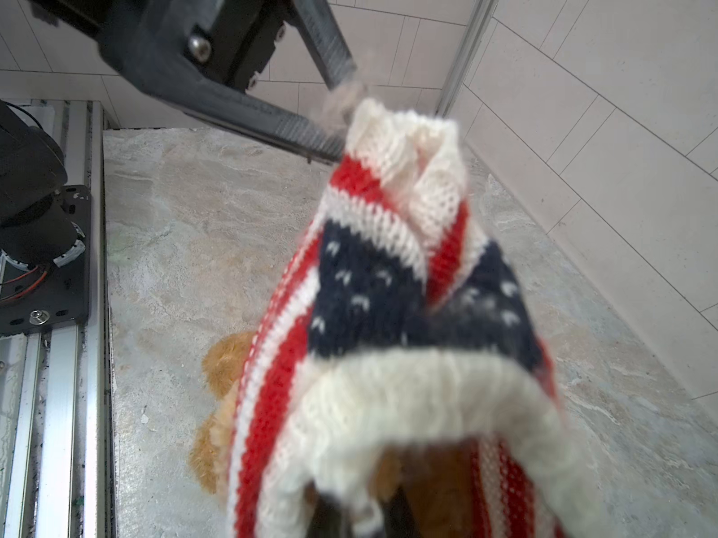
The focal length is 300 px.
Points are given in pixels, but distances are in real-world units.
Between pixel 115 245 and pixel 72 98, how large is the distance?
32.0 cm

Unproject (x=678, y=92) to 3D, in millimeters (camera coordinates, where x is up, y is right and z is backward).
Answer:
(229, 446, -449)

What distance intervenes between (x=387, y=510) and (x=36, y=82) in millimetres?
733

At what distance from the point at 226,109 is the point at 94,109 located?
60.3 centimetres

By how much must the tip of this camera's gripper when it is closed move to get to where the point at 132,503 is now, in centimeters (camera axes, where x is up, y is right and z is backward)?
(-13.0, -19.0, -15.0)

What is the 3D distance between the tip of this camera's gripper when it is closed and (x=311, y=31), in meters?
0.140

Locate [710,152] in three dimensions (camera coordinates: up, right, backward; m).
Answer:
(0.146, 0.472, -0.428)

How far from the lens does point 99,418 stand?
0.271 meters

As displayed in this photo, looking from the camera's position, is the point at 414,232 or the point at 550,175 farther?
the point at 550,175

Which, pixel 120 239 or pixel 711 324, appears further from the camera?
pixel 711 324

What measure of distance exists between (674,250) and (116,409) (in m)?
0.748

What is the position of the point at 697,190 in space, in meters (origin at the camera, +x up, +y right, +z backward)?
(0.101, 0.474, -0.441)

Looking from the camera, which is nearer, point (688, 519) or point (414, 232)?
point (414, 232)

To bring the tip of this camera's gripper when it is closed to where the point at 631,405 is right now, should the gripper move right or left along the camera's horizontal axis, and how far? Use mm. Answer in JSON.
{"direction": "right", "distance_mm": 380}

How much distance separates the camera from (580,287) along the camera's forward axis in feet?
1.748

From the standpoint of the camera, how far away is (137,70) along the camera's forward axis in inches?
3.87

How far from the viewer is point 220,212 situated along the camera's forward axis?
451 millimetres

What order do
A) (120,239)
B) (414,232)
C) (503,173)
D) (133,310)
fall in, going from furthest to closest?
(503,173)
(120,239)
(133,310)
(414,232)

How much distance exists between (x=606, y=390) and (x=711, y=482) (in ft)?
0.468

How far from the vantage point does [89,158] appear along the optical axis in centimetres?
45.7

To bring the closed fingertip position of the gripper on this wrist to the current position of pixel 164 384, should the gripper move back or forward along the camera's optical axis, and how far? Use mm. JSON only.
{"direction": "forward", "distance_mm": 209}

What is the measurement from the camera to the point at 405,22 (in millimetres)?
647

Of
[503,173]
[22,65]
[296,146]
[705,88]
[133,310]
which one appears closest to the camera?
[296,146]

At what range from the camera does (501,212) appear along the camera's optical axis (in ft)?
2.007

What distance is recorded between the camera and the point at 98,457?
0.253 meters

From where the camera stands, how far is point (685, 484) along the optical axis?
364 mm

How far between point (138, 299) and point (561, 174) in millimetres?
715
